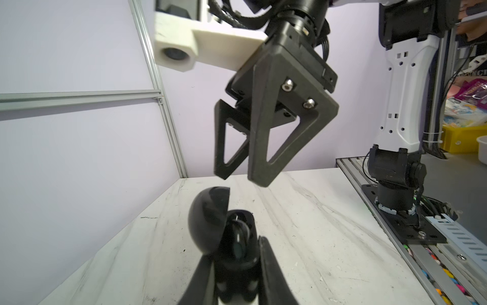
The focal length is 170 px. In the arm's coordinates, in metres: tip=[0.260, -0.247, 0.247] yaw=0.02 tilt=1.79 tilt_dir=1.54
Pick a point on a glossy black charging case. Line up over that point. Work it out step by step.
Glossy black charging case: at (208, 219)
Spot straight below the gripper: (239, 247)
Error right in the picture ≈ -0.011 m
Error up in the picture ≈ -0.008 m, after correcting for the viewing angle (in raw pixels, the point is above the landing spot)
Picture right, in the arm's axes = (cos(yaw), sin(yaw)) = (cos(0.02), sin(0.02)) = (1.000, 0.020)
Picture up, in the arm's axes = (-sin(yaw), cos(yaw)) = (-0.020, 1.000)
Move = error right × picture right + error up × picture up = -0.011 × (1.000, 0.020) + (-0.008) × (-0.020, 1.000) = (-0.011, -0.008) m
Goal = tip + move = (0.260, -0.247) + (-0.011, -0.008) = (0.249, -0.255) m
Length of the move = √((-0.011)² + (-0.008)²) = 0.014 m
Lined up before the move (within 0.02 m)? 0.014 < 0.02, so yes
